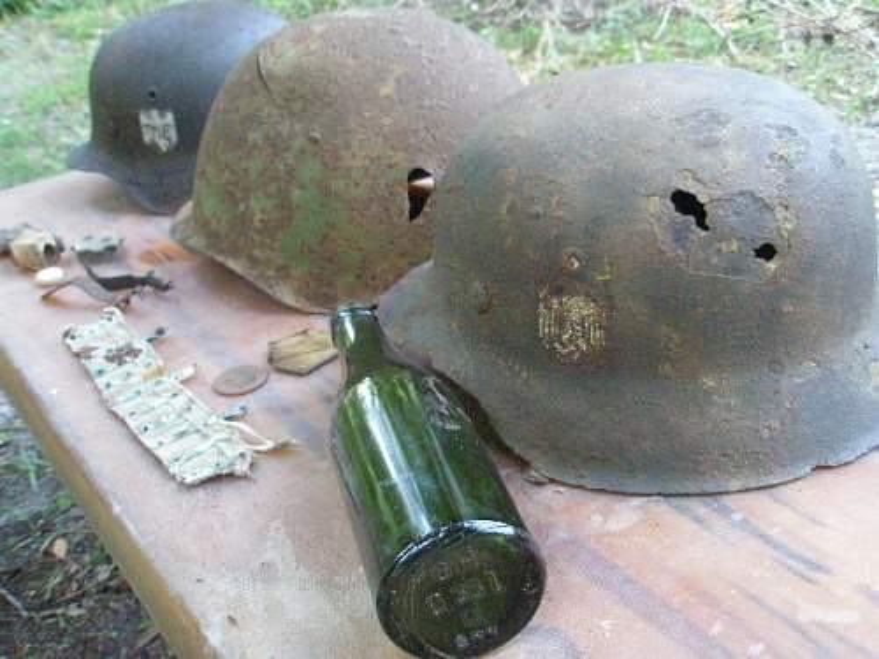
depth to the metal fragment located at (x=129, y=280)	94.6 cm
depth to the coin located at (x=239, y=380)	84.9 cm
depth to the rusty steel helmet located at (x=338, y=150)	87.4 cm
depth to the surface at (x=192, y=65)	105.5 cm
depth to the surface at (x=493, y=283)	74.8 cm
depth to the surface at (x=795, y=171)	70.8 cm
